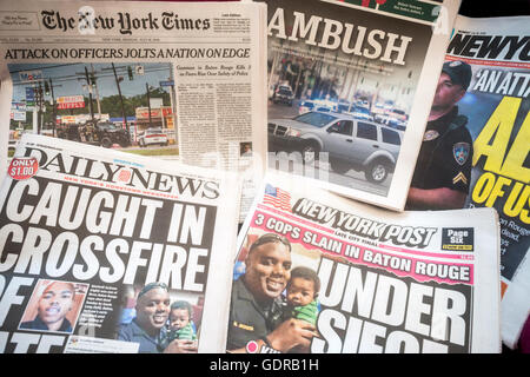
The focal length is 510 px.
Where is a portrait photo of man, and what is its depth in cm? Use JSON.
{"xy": [53, 306], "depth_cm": 53.1}
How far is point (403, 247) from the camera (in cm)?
58.2
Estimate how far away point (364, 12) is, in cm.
59.5
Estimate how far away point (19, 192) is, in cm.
57.6
